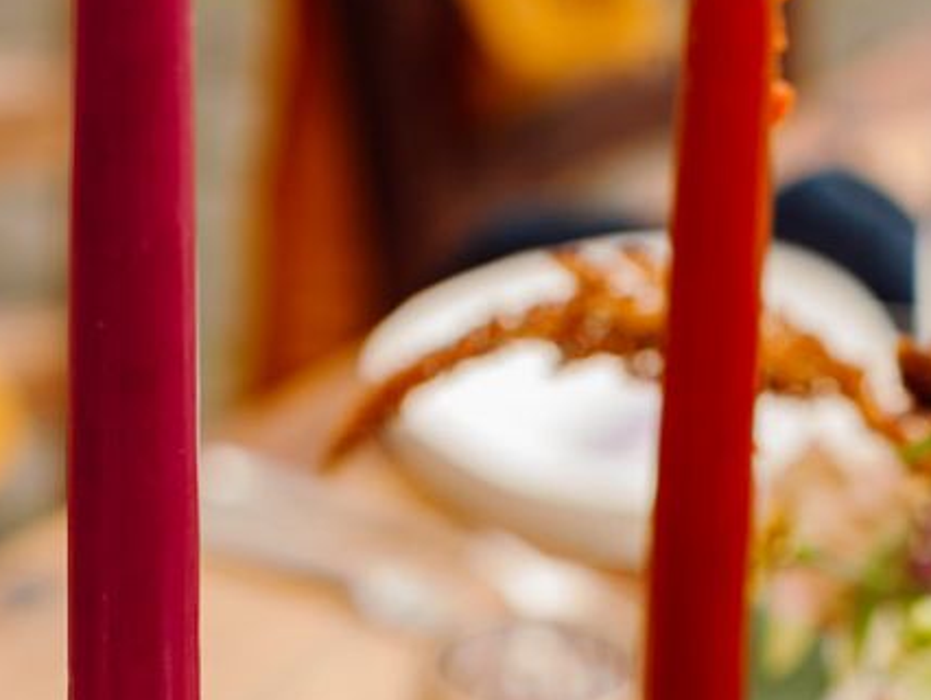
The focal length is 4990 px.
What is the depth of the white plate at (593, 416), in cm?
198.4
